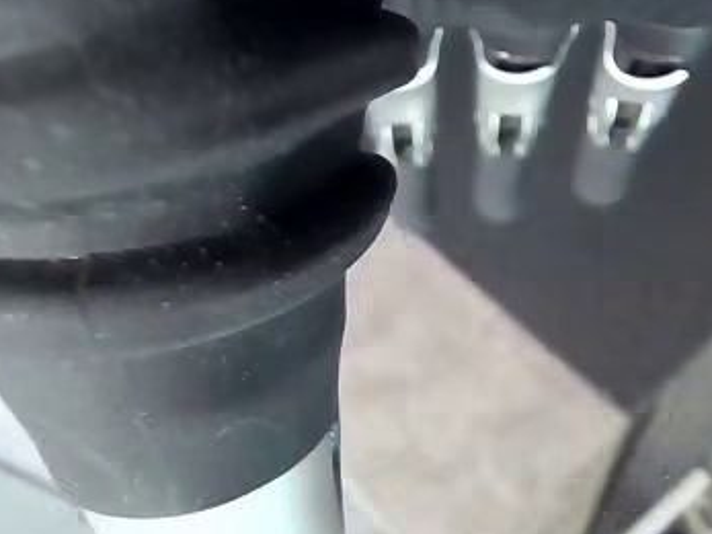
What's the depth of the spot at [438, 417] in this frame? No need to be exact.
~422 mm
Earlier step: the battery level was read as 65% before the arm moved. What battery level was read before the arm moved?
The battery level was 65%.
Order the spot at [493, 58] and the spot at [591, 294] by distance to the camera: which is closest?
the spot at [493, 58]
Quick one: depth of the point at [472, 456]? No need to be exact.
~400 mm
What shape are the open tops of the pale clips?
Curved, like a U
Give the 3D distance separating the point at [472, 456] and the spot at [524, 300]. No need to be exact.
~123 mm
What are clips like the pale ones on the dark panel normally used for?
Holding things in place
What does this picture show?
A close-up of a black ribbed part above a white one on the left, with a row of pale clips on a dark panel and a beige surface blurred behind.
